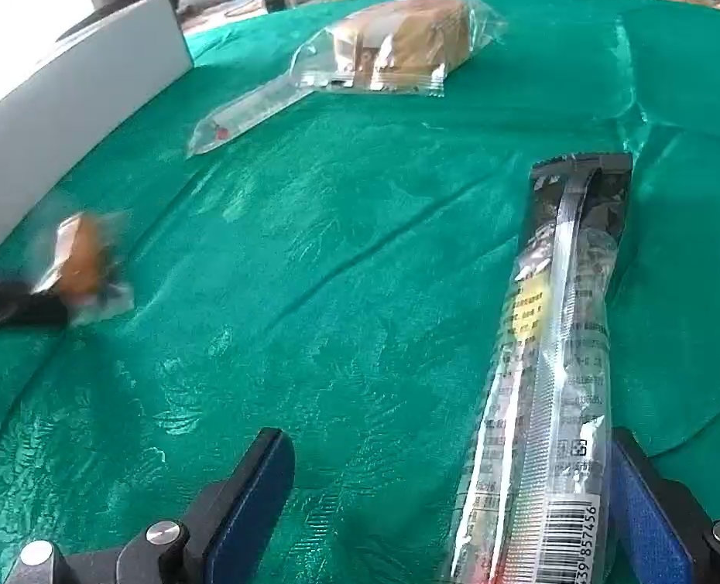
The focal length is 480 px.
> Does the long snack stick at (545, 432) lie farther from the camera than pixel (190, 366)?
nope
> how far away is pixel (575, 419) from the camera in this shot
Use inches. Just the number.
4.0
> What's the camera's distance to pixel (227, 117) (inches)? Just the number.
11.4
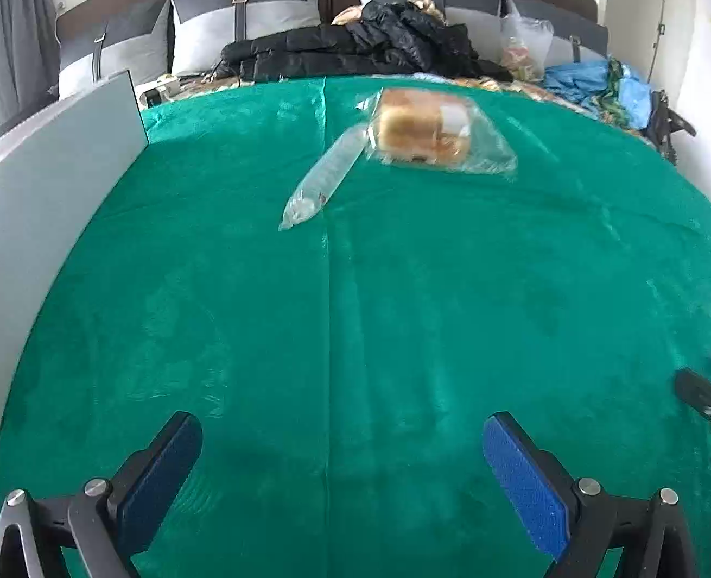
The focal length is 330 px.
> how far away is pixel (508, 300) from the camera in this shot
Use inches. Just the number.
6.3
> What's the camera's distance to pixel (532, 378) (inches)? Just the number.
5.2
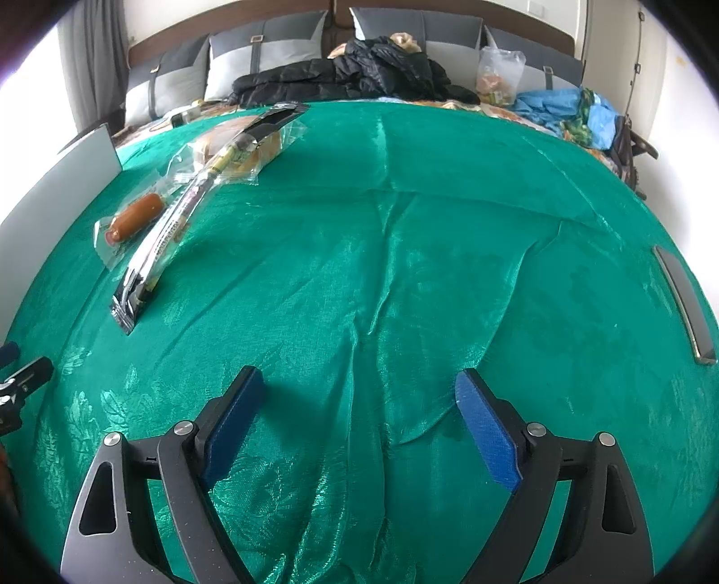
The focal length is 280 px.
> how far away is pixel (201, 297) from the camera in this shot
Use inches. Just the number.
5.8
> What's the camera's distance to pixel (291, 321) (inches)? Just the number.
5.4
